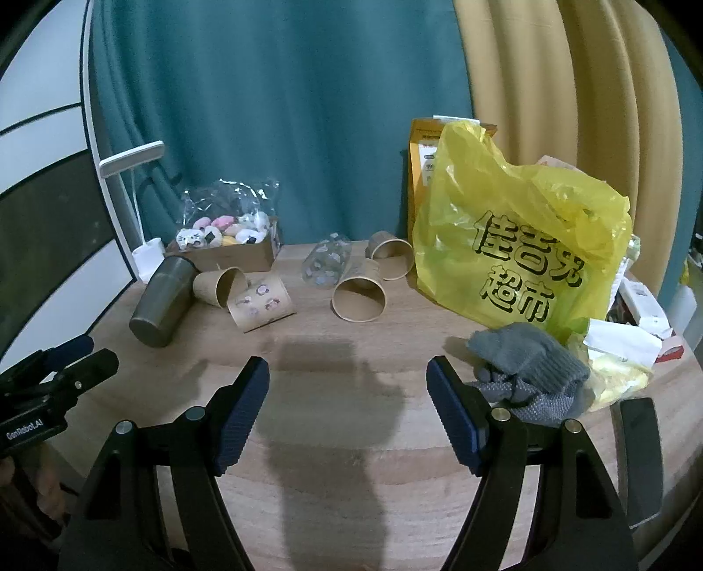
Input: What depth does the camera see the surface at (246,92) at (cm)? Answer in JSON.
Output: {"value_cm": 40.5}
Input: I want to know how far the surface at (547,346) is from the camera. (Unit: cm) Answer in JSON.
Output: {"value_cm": 21.7}
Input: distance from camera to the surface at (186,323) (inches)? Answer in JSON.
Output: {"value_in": 15.8}
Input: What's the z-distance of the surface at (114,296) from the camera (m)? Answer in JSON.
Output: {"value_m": 0.484}
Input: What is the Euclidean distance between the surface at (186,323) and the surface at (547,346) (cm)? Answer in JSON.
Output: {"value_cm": 51.2}
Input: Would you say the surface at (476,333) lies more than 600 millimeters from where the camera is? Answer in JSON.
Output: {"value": false}
